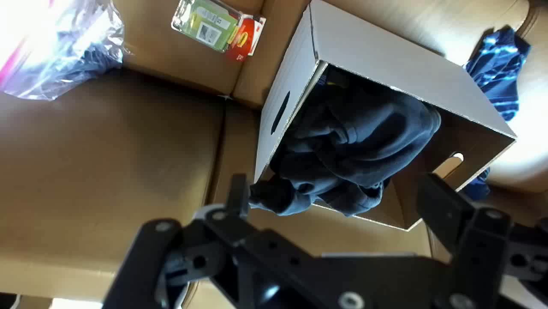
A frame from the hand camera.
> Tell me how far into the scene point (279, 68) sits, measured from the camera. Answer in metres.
It's roughly 0.754 metres from the lens.
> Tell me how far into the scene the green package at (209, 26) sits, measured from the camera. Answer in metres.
It's roughly 0.648 metres from the lens.
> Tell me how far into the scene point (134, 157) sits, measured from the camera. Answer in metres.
It's roughly 0.619 metres from the lens.
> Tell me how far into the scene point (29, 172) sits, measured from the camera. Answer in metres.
It's roughly 0.537 metres from the lens.
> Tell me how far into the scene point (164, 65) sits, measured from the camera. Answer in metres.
It's roughly 0.735 metres from the lens.
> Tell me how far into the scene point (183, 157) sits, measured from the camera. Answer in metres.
It's roughly 0.663 metres from the lens.
